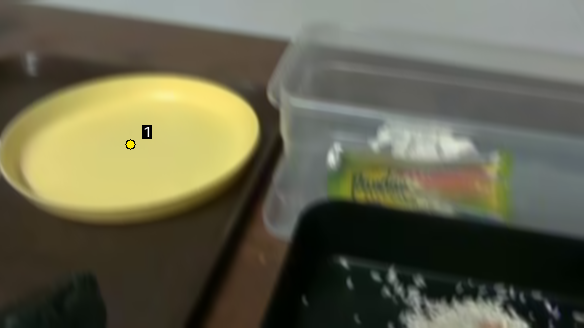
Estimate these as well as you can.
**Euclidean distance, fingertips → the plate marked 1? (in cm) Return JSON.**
{"estimate_cm": 35.2}

